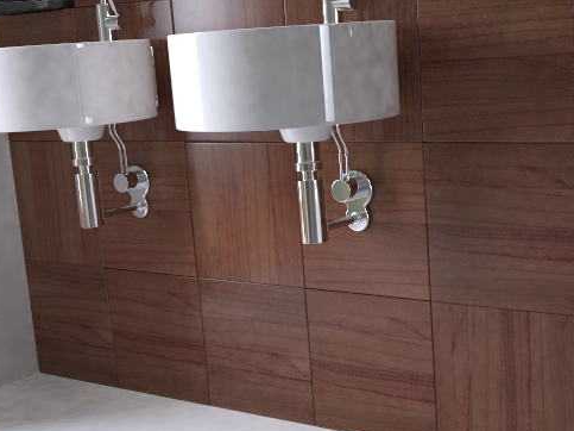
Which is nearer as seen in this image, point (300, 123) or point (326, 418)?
point (300, 123)

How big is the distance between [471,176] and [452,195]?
6cm

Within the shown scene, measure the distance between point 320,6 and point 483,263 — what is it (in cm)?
61

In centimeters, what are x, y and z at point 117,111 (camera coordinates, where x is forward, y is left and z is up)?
(221, 35, 21)

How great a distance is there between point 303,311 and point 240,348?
0.72ft

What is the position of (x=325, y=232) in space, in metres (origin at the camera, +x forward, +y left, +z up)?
(2.03, -0.07, -0.03)

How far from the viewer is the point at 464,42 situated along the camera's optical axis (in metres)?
1.95

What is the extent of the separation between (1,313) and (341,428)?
3.41 ft

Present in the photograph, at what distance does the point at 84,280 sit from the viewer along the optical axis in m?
2.73

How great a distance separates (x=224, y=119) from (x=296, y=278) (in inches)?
23.5

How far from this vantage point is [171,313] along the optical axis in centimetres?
256

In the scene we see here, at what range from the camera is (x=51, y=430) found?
246 centimetres

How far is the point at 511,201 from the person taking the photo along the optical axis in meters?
1.94

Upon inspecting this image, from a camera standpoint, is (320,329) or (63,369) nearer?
(320,329)

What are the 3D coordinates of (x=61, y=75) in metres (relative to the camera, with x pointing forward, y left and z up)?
(2.14, 0.45, 0.28)

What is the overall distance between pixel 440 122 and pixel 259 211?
0.50 m

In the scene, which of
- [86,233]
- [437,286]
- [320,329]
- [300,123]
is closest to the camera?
[300,123]

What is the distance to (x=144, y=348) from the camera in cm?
264

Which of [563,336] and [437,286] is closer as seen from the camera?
[563,336]

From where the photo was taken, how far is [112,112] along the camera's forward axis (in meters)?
2.20

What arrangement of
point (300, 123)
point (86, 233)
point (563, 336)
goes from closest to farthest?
point (300, 123) < point (563, 336) < point (86, 233)

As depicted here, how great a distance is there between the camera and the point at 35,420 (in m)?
2.53

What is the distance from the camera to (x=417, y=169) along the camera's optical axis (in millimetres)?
2056
